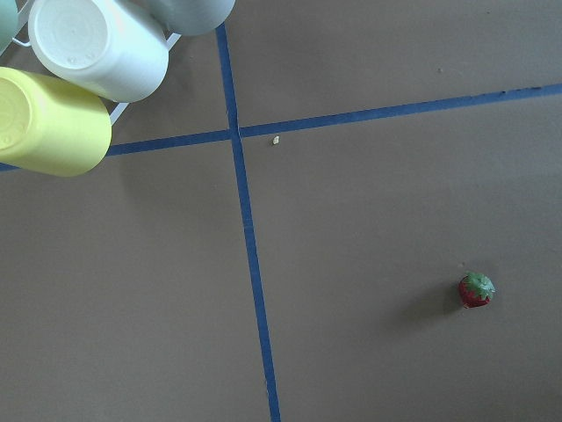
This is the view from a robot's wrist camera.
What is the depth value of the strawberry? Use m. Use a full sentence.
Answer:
The camera sees the strawberry at a depth of 0.378 metres.
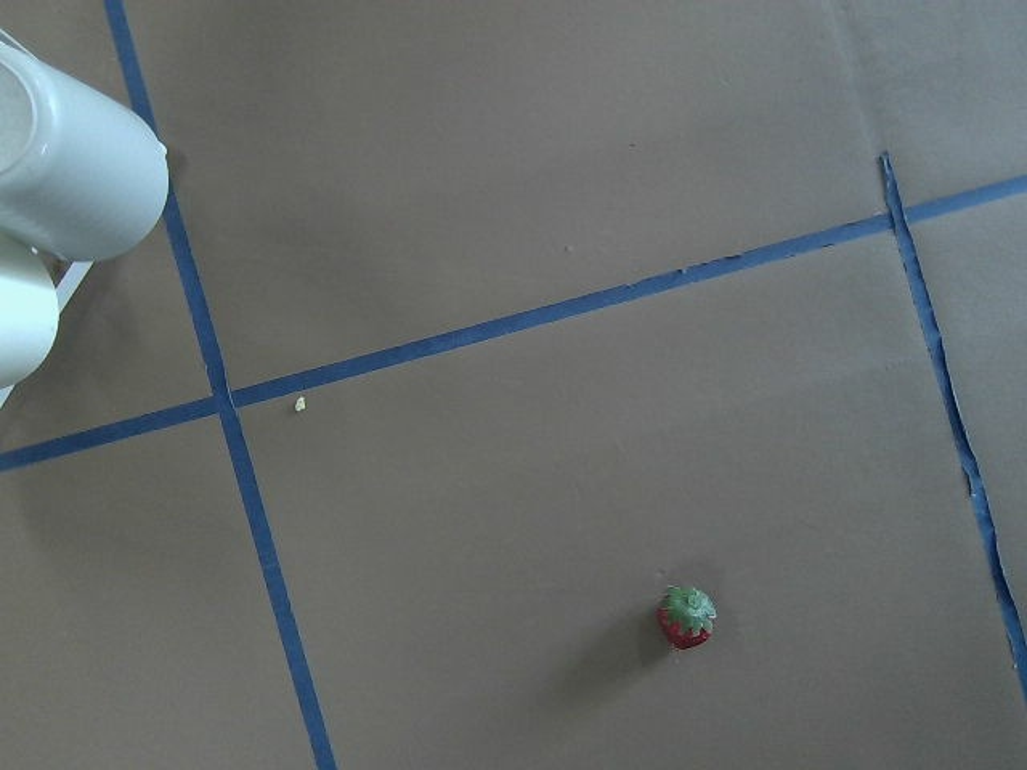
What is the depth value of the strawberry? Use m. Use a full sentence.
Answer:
The camera sees the strawberry at a depth of 0.393 metres.
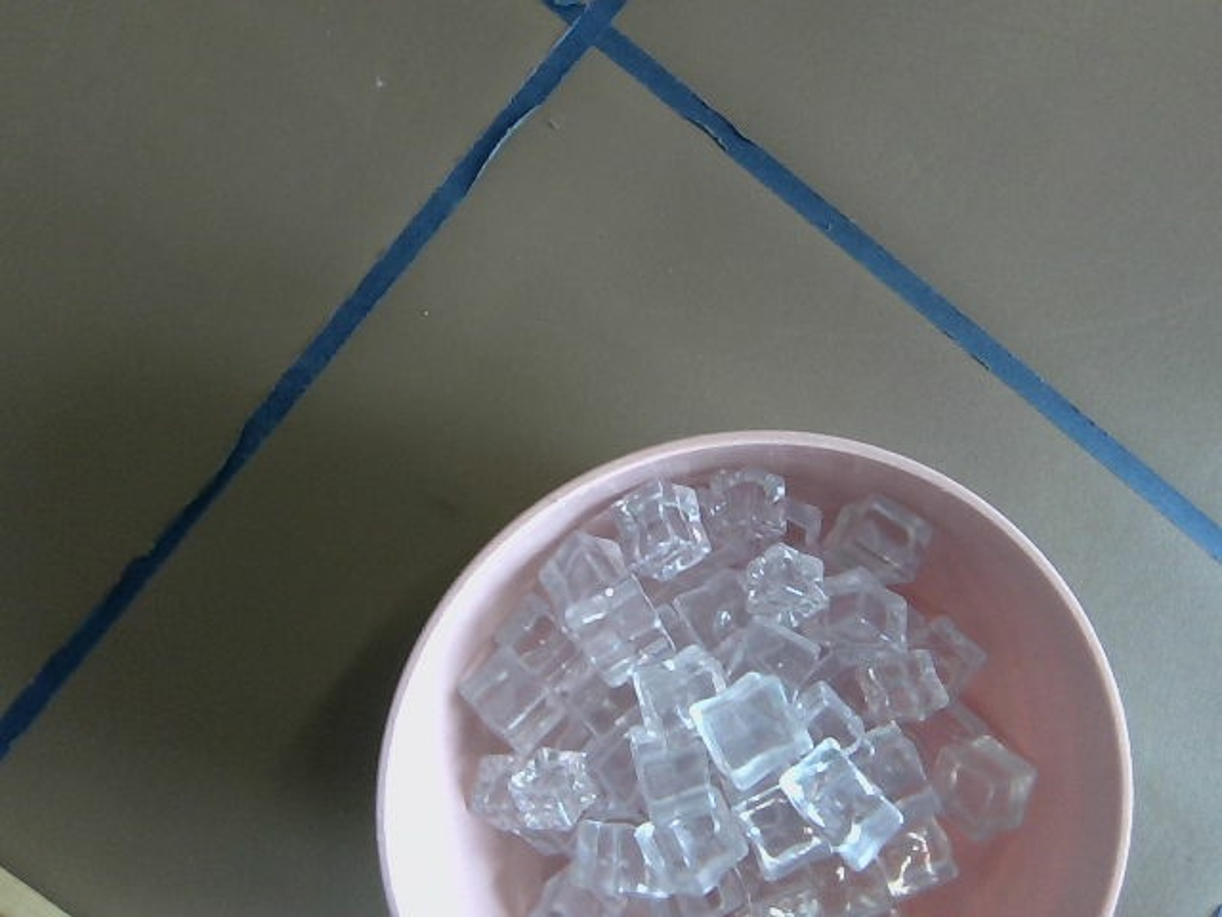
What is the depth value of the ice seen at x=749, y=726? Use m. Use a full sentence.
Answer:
The camera sees the ice seen at x=749, y=726 at a depth of 0.253 metres.
